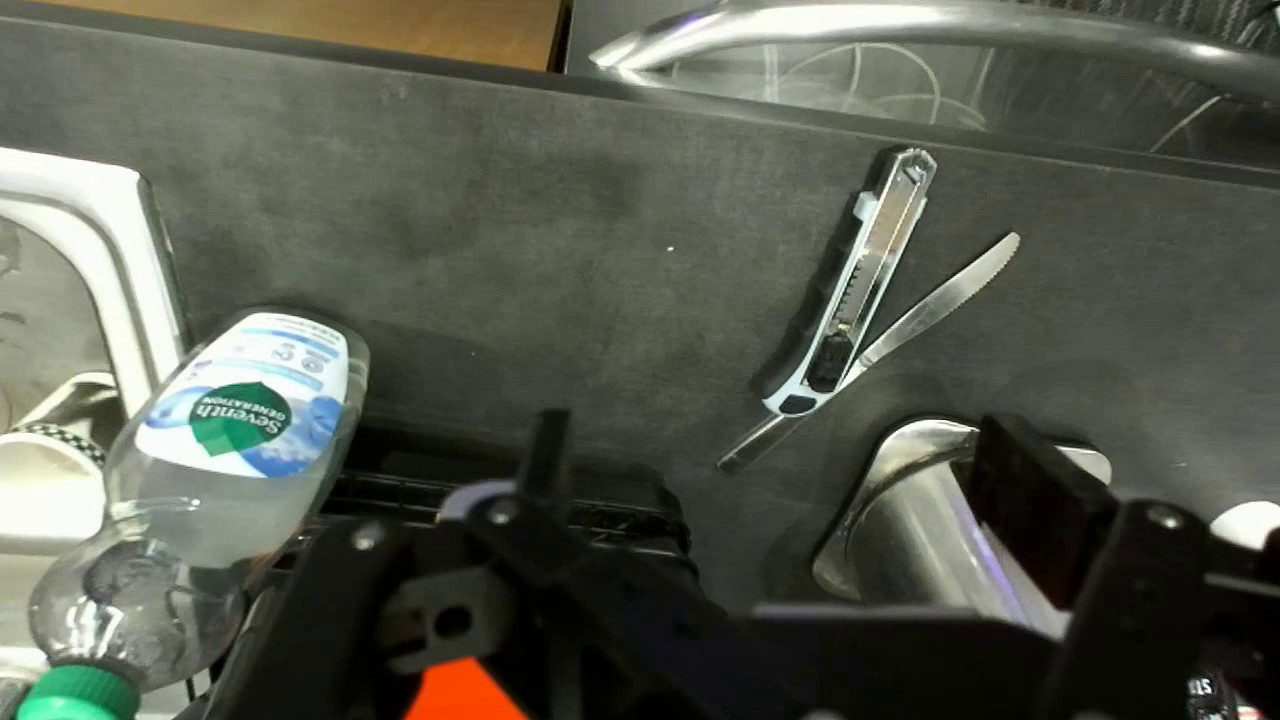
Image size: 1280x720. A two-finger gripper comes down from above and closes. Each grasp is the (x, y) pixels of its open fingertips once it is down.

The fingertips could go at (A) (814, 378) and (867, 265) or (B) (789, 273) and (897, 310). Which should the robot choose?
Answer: B

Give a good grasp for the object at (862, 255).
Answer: [[805, 276], [885, 300]]

